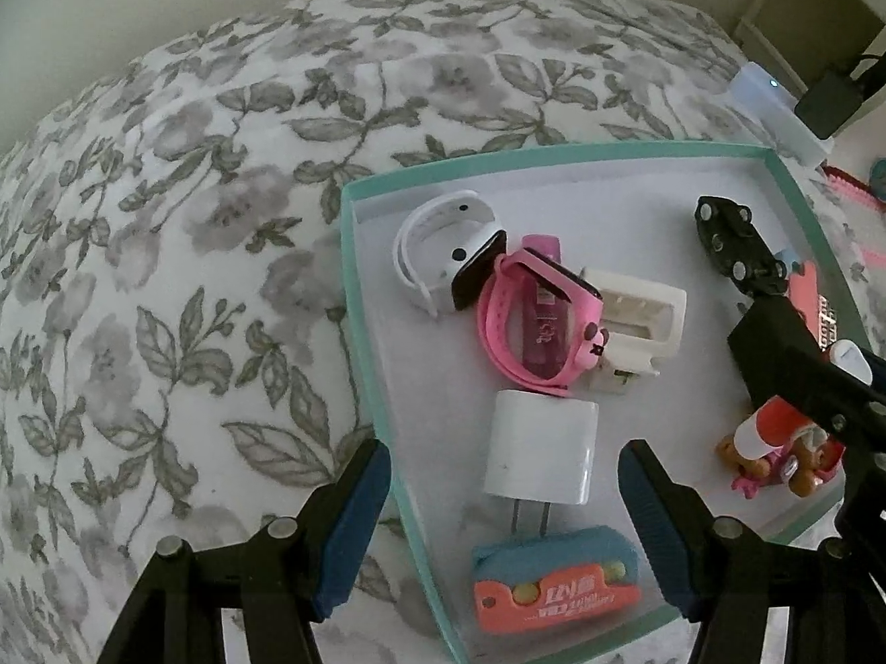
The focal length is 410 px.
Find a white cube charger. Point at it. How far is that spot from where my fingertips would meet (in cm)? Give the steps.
Where the fingertips would meet: at (501, 447), depth ≈ 13.1 cm
White cube charger: at (543, 447), depth ≈ 15.1 cm
Forward = object depth − fingertip depth = 15.1 − 13.1 = 2.0 cm
Right of the fingertips ≈ 1.6 cm
Down from the fingertips ≈ 0.6 cm
Distance = √(forward² + right² + down²) = √(2.0² + 1.6² + 0.6²) = 2.6 cm
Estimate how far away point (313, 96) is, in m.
0.23
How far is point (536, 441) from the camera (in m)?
0.15
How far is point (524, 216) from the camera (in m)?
0.21
